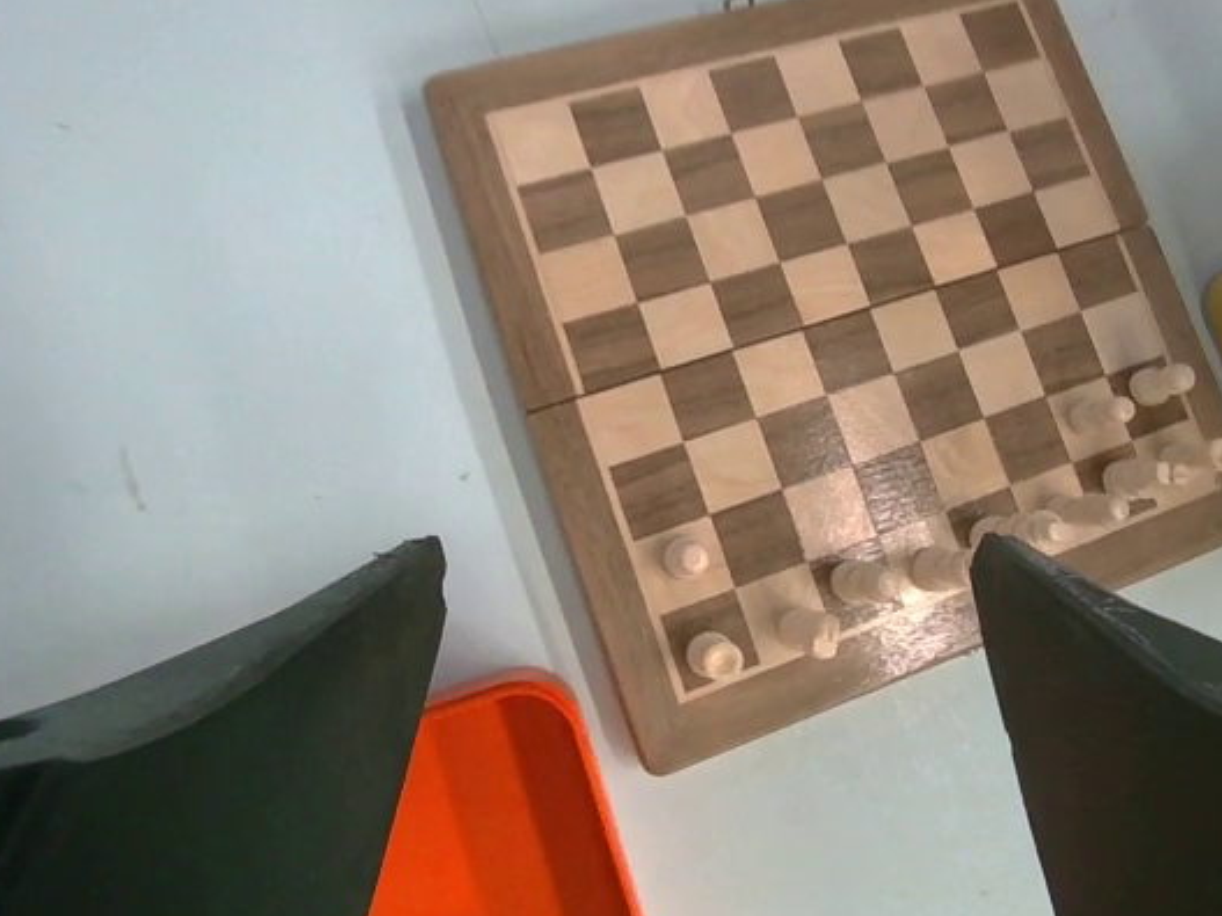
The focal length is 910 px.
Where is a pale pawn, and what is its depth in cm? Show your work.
Position in the image: (1153, 386)
Endpoints: (1130, 384), (1193, 384)
Size in pixels = 1193 - 1130 = 63 px
Real size ≈ 2.5 cm
Distance = focal length × real size / size in pixels = 910 × 2.5 / 63 = 36.1 cm
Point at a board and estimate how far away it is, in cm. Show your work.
Position in the image: (817, 249)
Endpoints: (736, 14), (957, 652)
Size in pixels = √((957 - 736)² + (652 - 14)²) = 675 px
Real size ≈ 28.1 cm
Distance = focal length × real size / size in pixels = 910 × 28.1 / 675 = 37.9 cm
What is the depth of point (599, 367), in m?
0.350
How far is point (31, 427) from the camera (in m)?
0.333
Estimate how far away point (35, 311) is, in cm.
33.9
